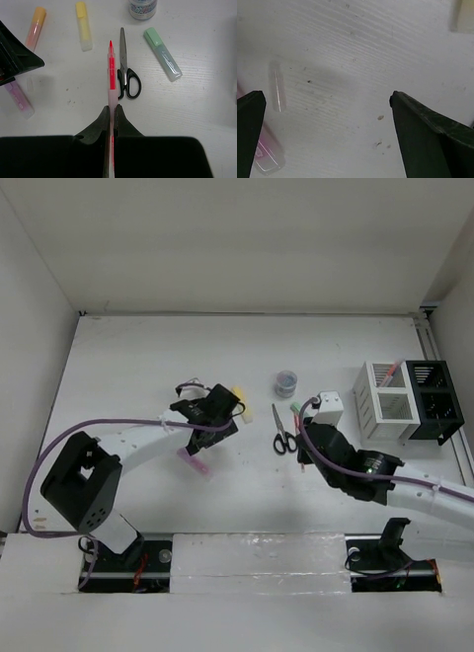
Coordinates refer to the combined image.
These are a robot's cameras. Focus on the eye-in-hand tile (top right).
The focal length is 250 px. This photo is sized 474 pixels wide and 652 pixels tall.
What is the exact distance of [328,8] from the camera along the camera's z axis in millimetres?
169

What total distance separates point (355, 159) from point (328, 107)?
0.060 m

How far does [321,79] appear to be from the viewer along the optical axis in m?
0.191

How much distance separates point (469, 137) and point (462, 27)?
13.8 centimetres

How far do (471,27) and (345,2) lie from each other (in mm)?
100

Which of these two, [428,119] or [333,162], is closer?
[428,119]

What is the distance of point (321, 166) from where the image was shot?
22.5cm

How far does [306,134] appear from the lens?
20.7 centimetres

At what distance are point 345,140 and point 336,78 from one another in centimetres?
5.8

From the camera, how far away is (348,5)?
172mm

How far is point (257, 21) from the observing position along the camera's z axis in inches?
6.36

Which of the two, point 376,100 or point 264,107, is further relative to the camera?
point 376,100

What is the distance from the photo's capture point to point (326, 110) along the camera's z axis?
203 millimetres

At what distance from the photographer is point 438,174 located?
3.40 inches

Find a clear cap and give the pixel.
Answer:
(277, 85)

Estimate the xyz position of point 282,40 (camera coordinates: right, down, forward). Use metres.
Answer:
(-0.051, -0.034, 0.171)

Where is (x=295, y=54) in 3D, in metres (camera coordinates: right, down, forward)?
(-0.044, -0.025, 0.177)
